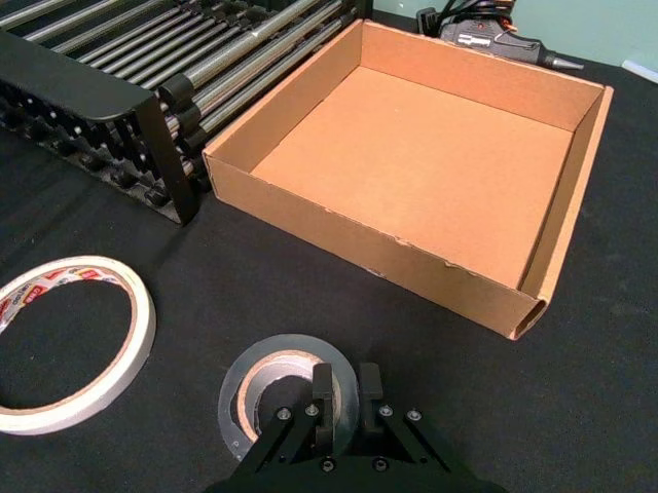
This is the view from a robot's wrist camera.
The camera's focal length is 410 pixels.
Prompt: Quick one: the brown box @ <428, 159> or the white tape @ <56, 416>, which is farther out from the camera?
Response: The brown box

